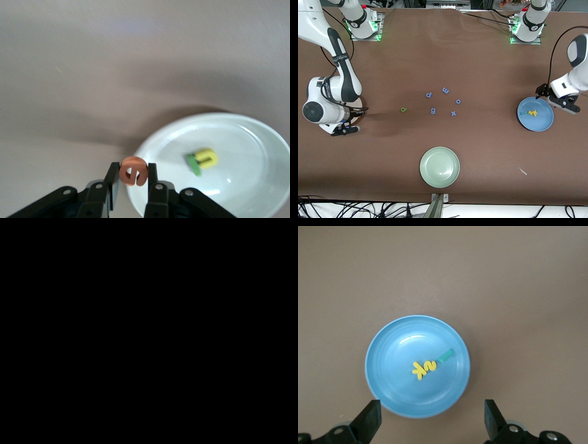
- fingertips to the blue plate at (389, 376): 20.7 centimeters
